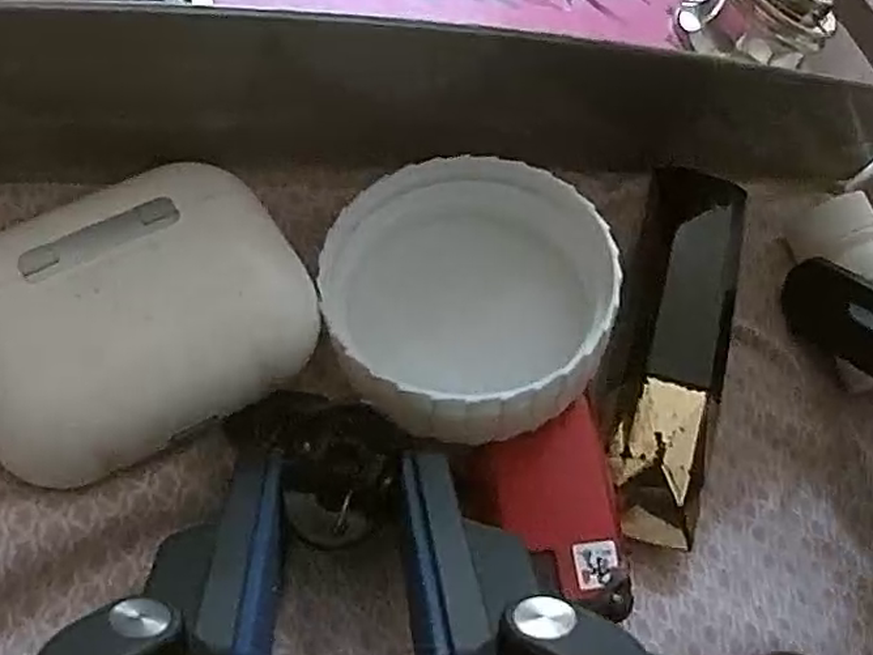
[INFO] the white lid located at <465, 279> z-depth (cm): 13.0
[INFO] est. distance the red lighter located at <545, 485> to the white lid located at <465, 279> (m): 0.036
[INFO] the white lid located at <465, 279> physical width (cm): 4.7
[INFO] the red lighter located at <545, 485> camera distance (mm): 124
